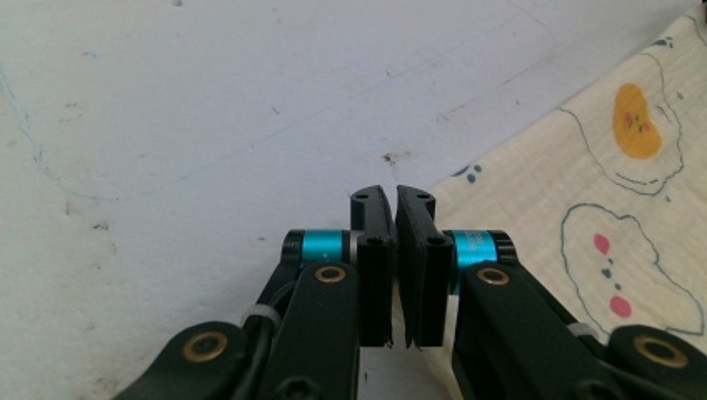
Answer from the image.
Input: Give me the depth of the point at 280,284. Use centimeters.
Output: 7.6 centimetres.
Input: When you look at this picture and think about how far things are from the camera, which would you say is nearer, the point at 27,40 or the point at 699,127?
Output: The point at 27,40.
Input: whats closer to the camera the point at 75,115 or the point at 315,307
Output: The point at 315,307.
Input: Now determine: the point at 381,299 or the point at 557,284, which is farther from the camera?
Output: The point at 557,284.
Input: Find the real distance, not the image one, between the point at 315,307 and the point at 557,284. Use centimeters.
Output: 10.4 centimetres.
